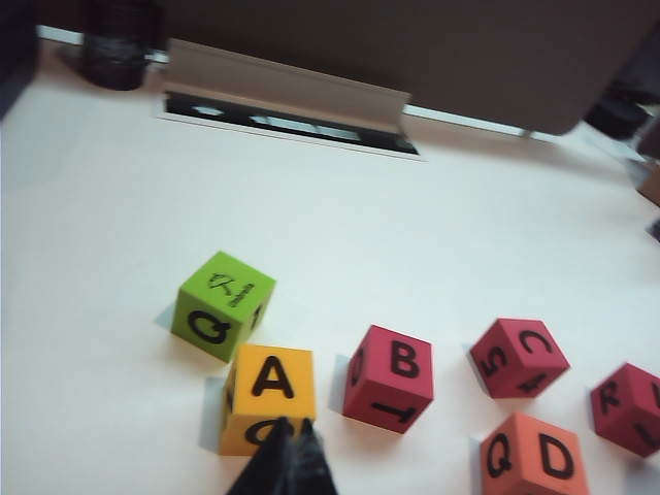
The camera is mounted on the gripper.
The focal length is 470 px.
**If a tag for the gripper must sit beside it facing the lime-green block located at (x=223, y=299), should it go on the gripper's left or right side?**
Left

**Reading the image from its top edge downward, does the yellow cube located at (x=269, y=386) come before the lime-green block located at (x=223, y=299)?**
No

